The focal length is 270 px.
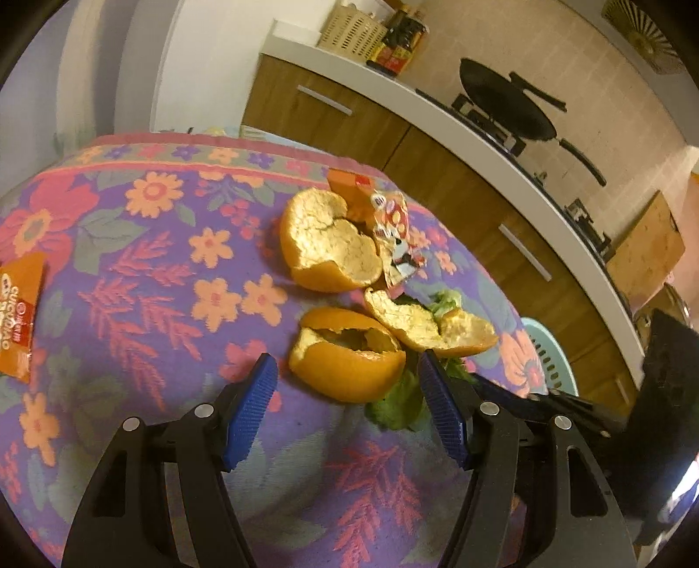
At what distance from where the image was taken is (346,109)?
42.1cm

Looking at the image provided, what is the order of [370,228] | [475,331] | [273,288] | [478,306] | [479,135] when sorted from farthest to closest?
[479,135] > [478,306] > [370,228] > [273,288] > [475,331]

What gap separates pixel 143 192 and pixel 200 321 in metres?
0.122

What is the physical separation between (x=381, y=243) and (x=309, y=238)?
2.06 inches

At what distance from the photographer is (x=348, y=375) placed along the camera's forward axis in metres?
0.116

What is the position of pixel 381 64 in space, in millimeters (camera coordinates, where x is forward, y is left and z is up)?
(622, -99, 709)

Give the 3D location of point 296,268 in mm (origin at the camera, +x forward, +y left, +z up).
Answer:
(145, 29, 11)

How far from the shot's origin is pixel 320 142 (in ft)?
1.622

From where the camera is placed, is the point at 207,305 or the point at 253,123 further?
the point at 253,123

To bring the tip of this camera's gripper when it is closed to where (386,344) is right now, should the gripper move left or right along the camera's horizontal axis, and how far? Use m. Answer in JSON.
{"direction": "right", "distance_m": 0.018}

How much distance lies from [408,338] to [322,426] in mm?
62

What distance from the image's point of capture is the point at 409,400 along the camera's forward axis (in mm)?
134

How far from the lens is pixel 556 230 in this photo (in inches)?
13.54

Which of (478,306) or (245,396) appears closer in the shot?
(245,396)

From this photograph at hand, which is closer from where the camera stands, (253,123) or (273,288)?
(273,288)

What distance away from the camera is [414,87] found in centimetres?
77.0

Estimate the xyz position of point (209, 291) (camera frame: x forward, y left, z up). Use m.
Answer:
(0.136, 0.078, -0.001)

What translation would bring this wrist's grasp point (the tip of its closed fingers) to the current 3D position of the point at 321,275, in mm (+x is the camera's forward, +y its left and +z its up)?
(9, 14, 42)

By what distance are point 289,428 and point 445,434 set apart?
73 mm

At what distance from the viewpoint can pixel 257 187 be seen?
20.3 centimetres

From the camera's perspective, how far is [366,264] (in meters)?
0.157

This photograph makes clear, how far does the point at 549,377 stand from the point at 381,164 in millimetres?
545

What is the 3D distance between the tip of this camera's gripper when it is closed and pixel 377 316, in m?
0.026

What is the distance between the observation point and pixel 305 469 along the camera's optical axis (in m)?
0.104

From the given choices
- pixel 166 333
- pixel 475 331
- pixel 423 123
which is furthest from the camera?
pixel 423 123

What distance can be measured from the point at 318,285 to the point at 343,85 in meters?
0.455

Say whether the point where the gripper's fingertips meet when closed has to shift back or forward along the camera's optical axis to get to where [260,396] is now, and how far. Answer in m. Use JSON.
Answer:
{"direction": "back", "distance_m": 0.035}
